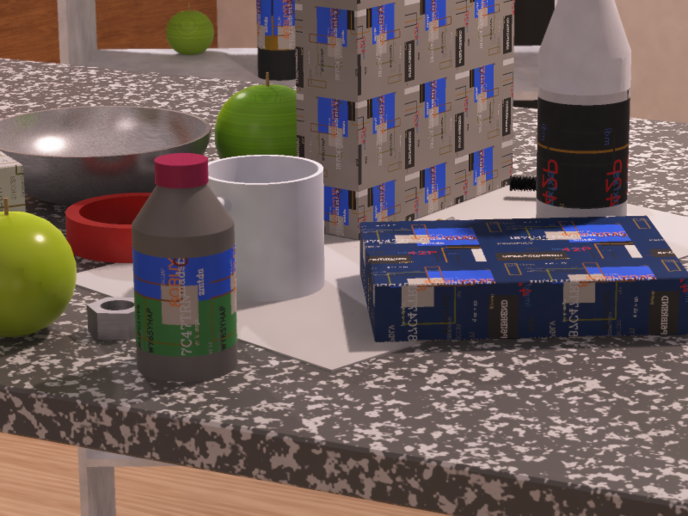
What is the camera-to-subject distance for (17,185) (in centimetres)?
136.4

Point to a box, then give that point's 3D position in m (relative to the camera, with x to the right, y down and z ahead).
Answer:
[521,279], at (0.104, 0.012, 1.287)

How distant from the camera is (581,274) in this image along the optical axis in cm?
129.4

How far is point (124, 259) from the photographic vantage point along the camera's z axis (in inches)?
57.17

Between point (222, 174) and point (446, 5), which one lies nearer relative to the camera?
point (222, 174)

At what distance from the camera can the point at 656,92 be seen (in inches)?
187.28

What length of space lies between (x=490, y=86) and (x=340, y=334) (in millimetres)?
362

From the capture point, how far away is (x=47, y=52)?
5.362m

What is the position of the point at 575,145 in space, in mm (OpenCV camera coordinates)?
(149, -72, 1411)

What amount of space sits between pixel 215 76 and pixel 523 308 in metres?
1.649

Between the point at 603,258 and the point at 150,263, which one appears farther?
the point at 603,258

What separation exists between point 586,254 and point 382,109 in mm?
224

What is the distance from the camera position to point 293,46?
285.1cm

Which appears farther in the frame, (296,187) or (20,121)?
(20,121)

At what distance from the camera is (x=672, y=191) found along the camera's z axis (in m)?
1.628

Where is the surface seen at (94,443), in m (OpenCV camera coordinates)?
(-0.137, 0.102, 1.204)

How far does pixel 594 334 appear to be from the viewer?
129.4 cm

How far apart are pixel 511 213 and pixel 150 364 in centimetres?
41.4

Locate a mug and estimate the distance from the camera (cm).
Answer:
[273,224], 135.4 cm
